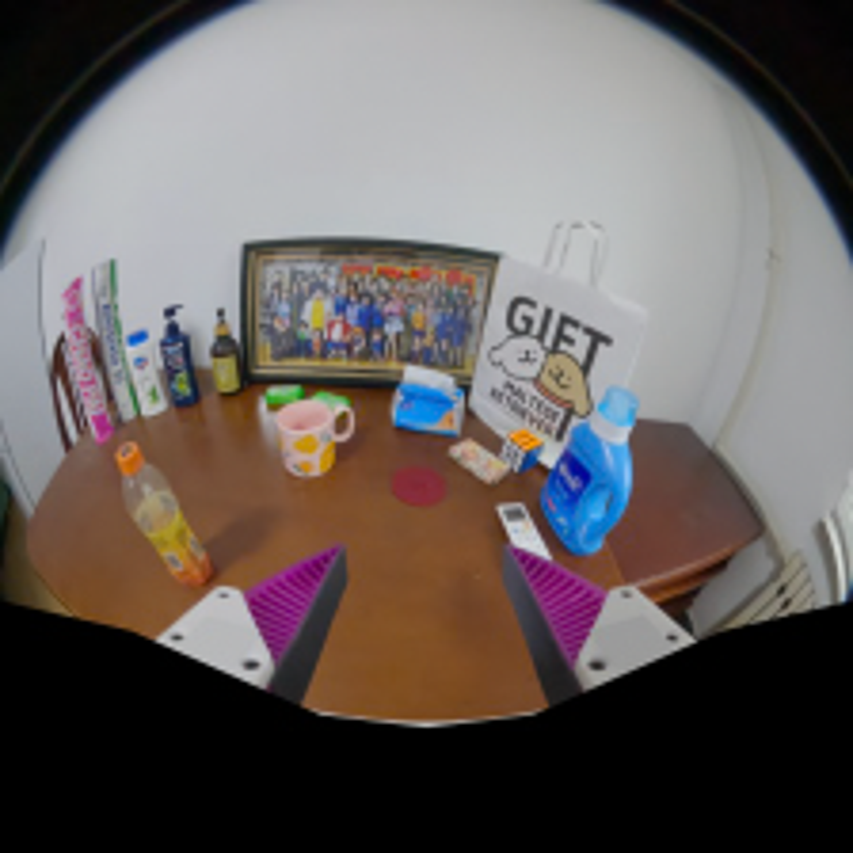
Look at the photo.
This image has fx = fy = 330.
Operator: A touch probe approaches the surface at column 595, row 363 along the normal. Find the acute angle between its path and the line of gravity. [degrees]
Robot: 90
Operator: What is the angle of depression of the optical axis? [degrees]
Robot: 34
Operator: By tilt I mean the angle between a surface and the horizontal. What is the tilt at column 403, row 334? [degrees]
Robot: 80
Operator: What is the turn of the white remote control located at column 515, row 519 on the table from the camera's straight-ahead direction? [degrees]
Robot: 15
